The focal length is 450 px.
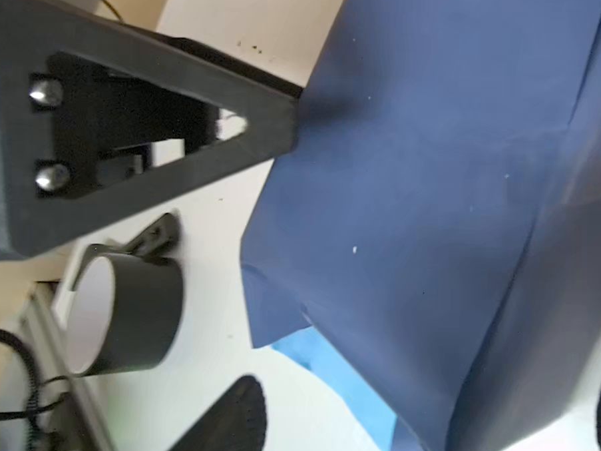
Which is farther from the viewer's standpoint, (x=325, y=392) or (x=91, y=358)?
(x=91, y=358)

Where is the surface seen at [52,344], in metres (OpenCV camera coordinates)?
(-0.255, 0.113, 0.618)

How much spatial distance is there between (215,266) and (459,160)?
28.5 centimetres

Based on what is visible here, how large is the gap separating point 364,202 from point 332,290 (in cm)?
2.9

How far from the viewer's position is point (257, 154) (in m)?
0.161

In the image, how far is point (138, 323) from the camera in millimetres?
392

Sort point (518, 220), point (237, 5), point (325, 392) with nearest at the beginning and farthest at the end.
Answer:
point (518, 220) < point (325, 392) < point (237, 5)

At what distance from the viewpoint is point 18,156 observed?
0.500ft

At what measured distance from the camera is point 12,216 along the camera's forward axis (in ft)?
0.513

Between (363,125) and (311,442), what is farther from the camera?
(311,442)

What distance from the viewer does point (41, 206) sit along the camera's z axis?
159mm

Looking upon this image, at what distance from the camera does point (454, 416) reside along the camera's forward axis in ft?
0.383

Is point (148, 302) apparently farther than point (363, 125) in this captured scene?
Yes

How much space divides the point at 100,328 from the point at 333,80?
292 mm

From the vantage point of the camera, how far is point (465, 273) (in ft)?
0.381

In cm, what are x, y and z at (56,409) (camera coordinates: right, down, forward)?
(-21.1, 15.2, 53.2)

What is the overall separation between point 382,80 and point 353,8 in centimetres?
3.6

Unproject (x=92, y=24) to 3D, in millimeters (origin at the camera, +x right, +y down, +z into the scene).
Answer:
(-59, -57, 148)

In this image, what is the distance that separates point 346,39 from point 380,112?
0.037 m

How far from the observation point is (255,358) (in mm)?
322

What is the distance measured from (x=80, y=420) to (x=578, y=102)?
0.503 m

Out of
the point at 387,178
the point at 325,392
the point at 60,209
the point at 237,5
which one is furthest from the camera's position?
the point at 237,5

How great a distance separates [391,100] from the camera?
0.143 meters
